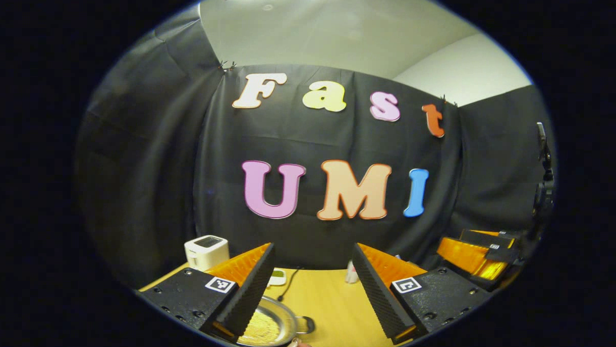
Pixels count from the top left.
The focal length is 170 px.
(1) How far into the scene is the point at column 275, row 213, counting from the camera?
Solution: I'd estimate 71.6 cm.
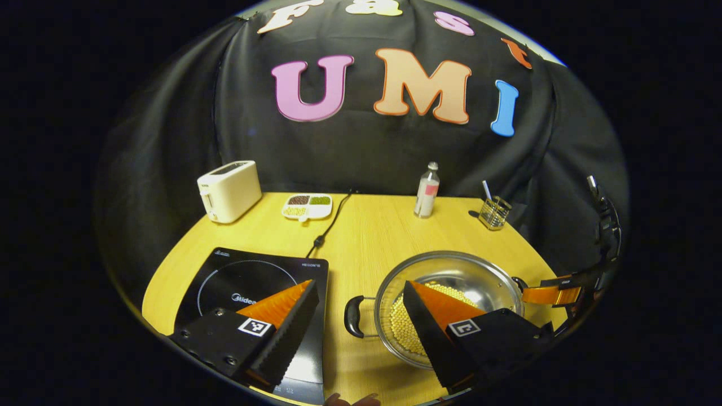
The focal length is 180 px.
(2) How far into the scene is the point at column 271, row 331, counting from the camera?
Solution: I'd estimate 6.0 cm.
